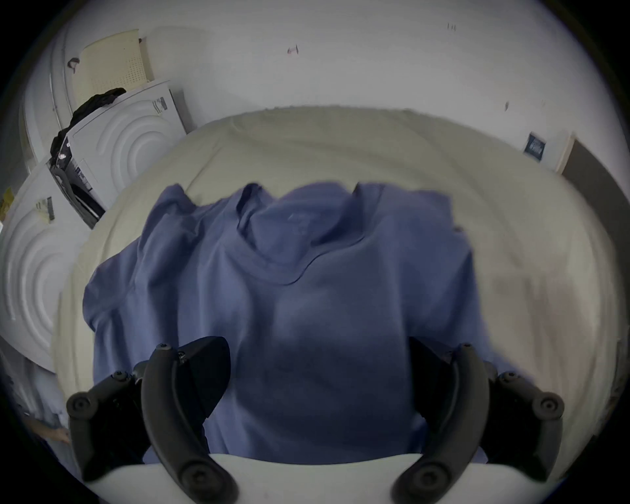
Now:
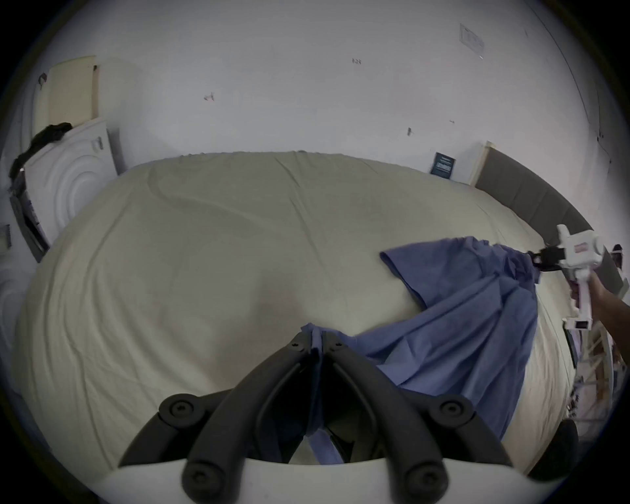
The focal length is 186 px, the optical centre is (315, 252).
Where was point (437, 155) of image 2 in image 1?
[530, 136]
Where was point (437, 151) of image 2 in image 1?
[530, 132]
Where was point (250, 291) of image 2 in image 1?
[476, 264]
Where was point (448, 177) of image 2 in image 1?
[539, 160]
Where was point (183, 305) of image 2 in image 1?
hidden
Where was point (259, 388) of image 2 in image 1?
on the gripper
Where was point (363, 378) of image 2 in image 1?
on the gripper
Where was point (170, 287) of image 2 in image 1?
hidden
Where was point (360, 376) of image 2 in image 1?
on the gripper
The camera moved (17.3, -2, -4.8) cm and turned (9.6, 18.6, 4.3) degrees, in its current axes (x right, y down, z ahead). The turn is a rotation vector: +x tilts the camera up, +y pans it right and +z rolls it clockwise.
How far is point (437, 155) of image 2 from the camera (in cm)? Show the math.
Same point in image 1: (530, 136)
Lens distortion: too large to triangulate
Depth by eye ≈ 84.1 cm
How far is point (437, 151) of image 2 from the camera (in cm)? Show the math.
Same point in image 1: (530, 132)
Lens distortion: too large to triangulate
Depth by eye ≈ 82.6 cm
